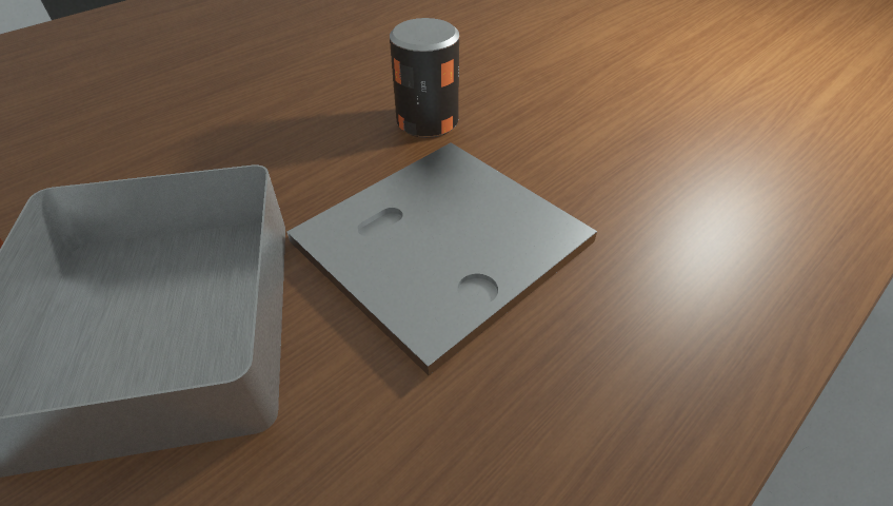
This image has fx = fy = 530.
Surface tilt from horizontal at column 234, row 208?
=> 90°.
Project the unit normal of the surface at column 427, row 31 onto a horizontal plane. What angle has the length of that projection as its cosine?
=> 90°.
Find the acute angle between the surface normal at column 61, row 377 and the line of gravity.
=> 0°.
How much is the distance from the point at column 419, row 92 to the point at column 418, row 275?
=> 0.23 meters.
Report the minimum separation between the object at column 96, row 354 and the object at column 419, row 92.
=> 0.19 meters.
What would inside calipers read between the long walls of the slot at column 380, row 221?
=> 0.02 meters.
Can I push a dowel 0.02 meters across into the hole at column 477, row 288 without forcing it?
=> Yes.
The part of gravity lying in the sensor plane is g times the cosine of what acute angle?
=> 46°.
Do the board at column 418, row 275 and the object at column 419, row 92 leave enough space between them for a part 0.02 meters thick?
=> Yes.
